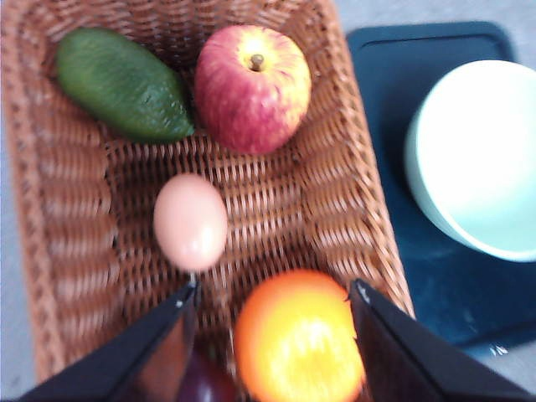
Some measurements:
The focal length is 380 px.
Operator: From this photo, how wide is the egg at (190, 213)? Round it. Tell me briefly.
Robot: roughly 4 cm
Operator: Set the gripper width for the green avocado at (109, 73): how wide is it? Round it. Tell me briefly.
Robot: Probably around 5 cm.
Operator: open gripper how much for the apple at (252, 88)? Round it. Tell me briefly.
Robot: Something like 7 cm.
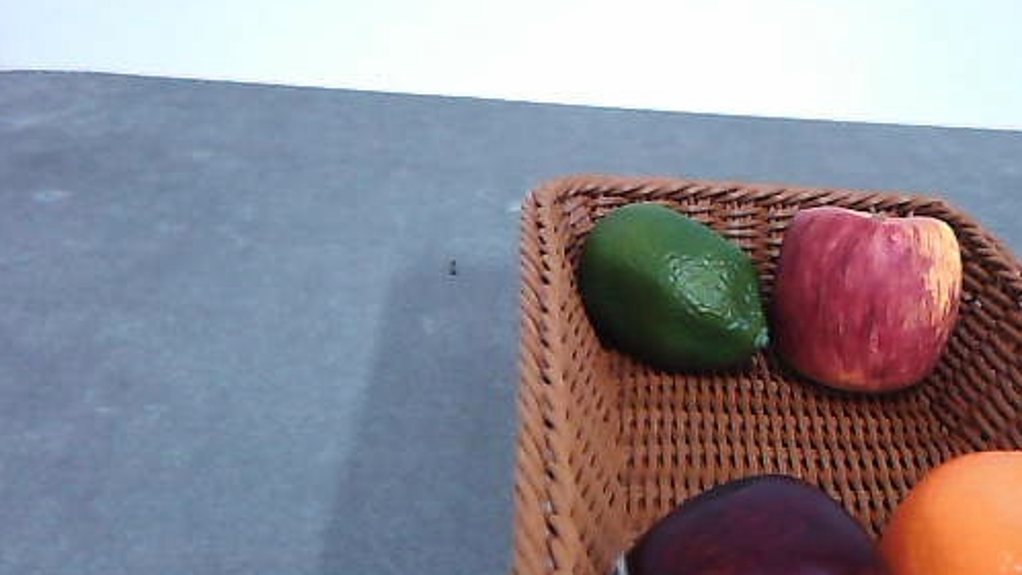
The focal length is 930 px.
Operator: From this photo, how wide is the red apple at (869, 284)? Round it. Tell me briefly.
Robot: roughly 7 cm
